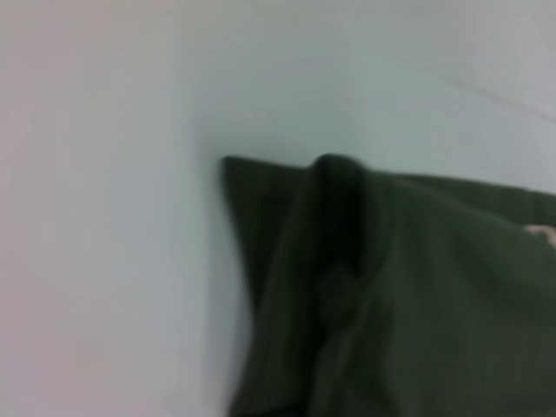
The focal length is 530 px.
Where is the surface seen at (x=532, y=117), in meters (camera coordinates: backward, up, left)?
(-0.450, 0.079, -0.220)

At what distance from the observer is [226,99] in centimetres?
27.7

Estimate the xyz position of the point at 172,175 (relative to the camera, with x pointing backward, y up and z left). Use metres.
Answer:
(-0.240, 0.017, 0.045)

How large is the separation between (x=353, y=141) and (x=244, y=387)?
166 mm

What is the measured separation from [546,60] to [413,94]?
226mm

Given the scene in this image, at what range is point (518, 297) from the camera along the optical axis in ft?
0.941

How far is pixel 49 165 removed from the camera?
0.212 m

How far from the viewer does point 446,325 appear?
25.7 centimetres

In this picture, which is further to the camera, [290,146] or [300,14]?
[300,14]

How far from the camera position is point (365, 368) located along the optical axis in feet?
0.685

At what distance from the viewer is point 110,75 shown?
0.803 ft

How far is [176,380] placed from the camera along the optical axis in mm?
204

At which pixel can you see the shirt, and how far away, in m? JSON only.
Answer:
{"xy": [347, 286], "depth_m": 0.216}

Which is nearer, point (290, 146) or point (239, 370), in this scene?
point (239, 370)

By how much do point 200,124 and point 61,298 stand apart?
0.108 metres

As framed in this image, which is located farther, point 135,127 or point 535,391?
point 535,391

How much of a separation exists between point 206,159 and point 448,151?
0.623 feet

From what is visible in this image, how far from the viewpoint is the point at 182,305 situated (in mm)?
217
